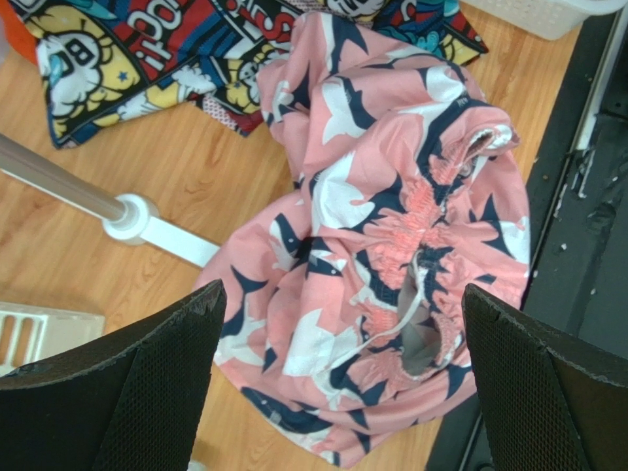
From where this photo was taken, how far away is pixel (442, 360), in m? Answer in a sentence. From the viewpoint of this photo, pixel (442, 360) is 0.379 metres away.
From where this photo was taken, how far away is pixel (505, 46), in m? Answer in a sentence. From the viewpoint of this photo, pixel (505, 46) is 0.503 metres away.
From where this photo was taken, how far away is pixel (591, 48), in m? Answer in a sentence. From the viewpoint of this photo, pixel (591, 48) is 0.494 metres away.
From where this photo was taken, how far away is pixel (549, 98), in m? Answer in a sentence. From the viewpoint of this photo, pixel (549, 98) is 0.482 metres away.
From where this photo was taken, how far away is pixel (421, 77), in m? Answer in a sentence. From the viewpoint of this photo, pixel (421, 77) is 0.397 metres away.
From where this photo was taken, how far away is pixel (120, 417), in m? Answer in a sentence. From the viewpoint of this photo, pixel (120, 417) is 0.083 metres away.
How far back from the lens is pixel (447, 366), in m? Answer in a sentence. From the viewpoint of this photo, pixel (447, 366) is 0.381 metres away.
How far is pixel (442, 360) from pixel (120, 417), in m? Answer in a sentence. distance from pixel (442, 360) to pixel (120, 417) is roughly 0.343 metres
